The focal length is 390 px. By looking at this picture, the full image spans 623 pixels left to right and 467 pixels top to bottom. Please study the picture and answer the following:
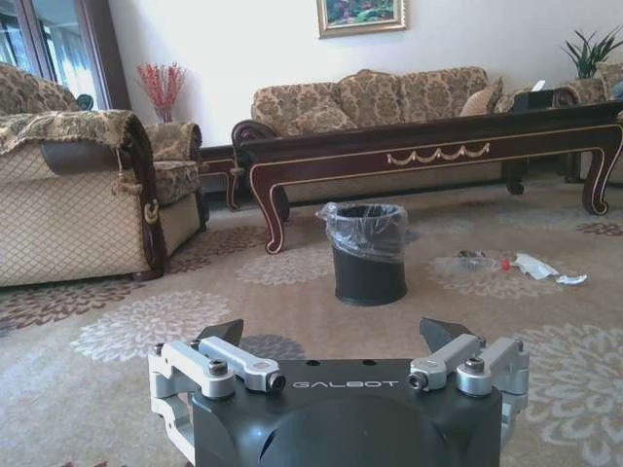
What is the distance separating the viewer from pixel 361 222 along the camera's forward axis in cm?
106.4

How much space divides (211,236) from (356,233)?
1.358m

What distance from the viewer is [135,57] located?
11.276ft

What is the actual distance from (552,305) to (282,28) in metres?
3.302

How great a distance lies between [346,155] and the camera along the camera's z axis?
5.460ft

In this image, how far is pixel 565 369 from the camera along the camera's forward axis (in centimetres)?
74.8

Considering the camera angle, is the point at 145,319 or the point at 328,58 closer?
the point at 145,319

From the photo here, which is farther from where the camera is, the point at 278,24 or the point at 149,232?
the point at 278,24

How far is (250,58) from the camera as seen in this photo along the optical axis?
11.400 ft

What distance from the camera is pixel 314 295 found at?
125.2cm

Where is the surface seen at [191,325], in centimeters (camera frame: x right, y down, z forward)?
(-36.0, 25.5, 113.1)

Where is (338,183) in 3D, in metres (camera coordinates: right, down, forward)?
(0.179, -0.400, 2.769)

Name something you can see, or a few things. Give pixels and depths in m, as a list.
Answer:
- red cap (505,265): 1.219 m

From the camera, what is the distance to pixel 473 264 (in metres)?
1.337

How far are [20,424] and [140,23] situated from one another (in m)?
3.581

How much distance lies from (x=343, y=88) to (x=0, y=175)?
104.39 inches

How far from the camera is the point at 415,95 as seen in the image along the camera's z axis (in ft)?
10.808

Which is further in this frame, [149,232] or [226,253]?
[226,253]
